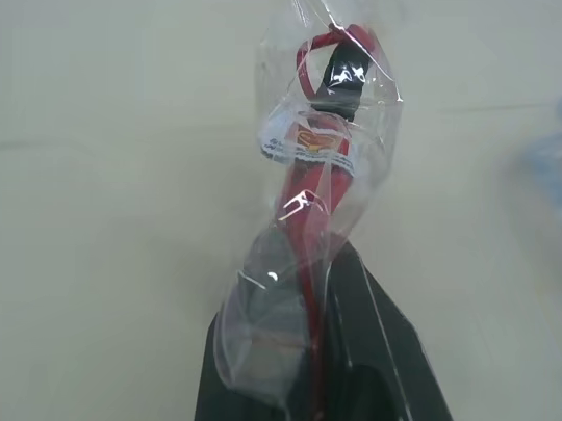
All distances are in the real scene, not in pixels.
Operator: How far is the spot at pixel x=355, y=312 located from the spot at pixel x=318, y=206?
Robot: About 0.02m.
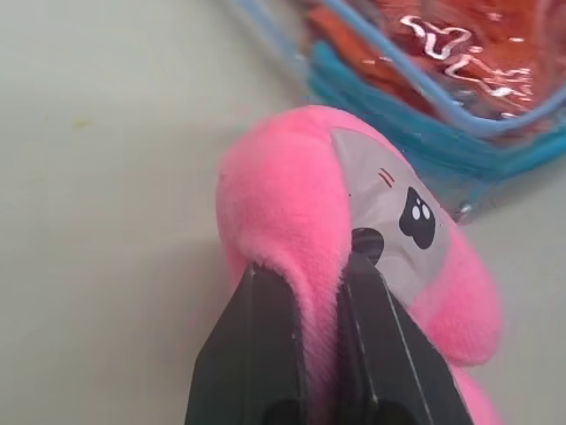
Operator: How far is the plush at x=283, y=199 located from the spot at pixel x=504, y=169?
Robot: About 0.12m.
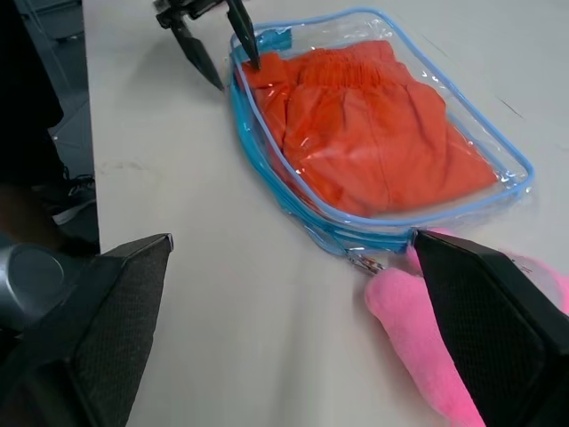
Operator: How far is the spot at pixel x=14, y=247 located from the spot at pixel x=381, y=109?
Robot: About 0.36m.
